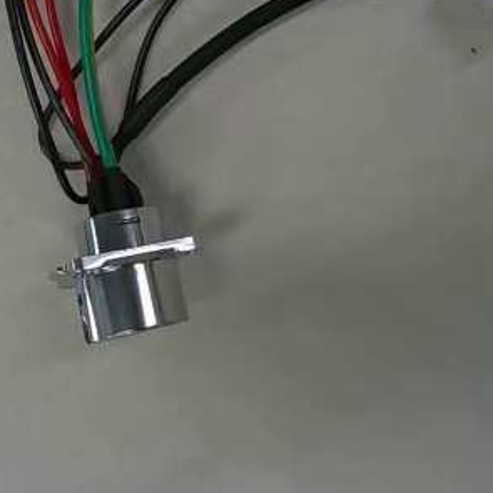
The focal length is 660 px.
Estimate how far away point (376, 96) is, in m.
0.171
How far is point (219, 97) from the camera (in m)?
0.171
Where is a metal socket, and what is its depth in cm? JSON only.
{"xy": [127, 284], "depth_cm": 15.4}
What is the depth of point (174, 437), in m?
0.191
